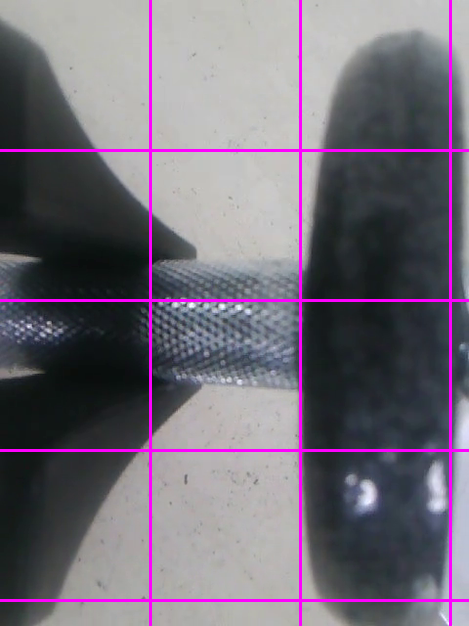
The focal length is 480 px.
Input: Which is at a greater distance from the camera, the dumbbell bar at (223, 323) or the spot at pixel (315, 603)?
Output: The spot at pixel (315, 603).
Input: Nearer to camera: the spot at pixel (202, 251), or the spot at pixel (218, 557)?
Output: The spot at pixel (218, 557).
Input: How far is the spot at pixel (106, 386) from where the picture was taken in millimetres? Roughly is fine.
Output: 98 mm.
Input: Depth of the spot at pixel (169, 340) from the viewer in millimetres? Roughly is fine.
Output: 100 mm.
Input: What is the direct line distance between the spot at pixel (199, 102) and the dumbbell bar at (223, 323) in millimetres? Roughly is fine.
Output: 193 mm.
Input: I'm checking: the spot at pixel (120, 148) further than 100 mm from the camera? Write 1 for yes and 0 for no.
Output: 1
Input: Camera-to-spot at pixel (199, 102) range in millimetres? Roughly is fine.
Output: 252 mm.
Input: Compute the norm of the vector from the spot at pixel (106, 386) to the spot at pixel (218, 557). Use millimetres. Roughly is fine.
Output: 115 mm.
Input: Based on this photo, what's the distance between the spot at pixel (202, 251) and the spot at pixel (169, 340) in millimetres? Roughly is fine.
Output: 127 mm.
